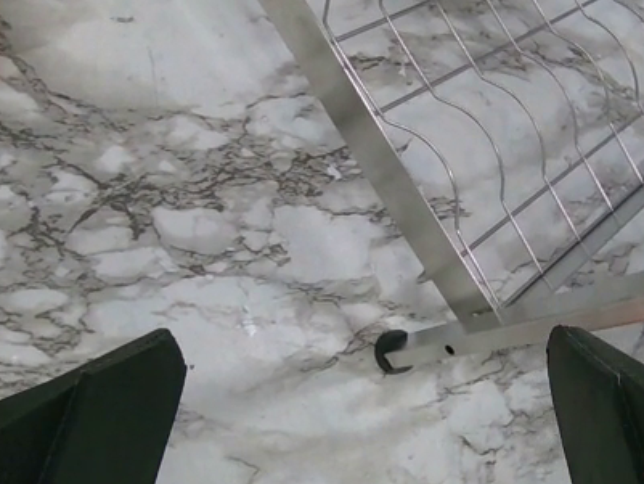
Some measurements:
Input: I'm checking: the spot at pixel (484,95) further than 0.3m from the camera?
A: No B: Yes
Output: B
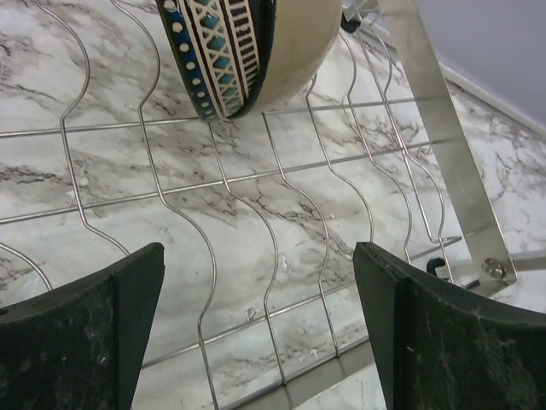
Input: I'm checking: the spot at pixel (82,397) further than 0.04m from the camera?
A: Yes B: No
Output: A
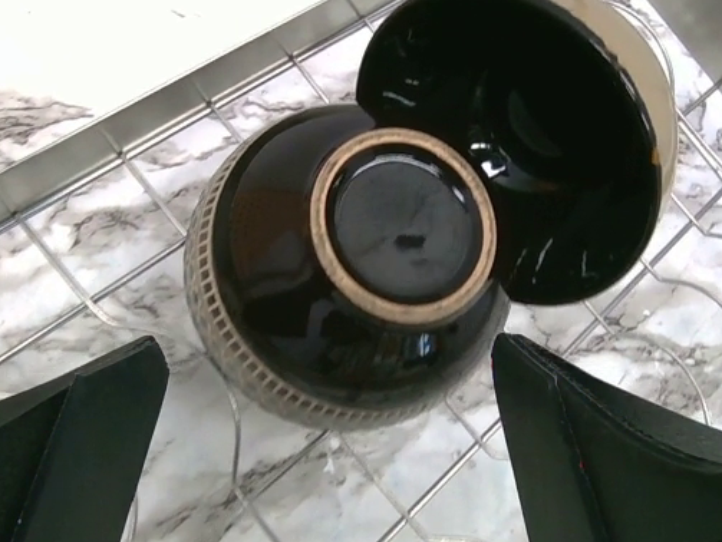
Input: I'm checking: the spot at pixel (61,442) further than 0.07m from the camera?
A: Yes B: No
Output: A
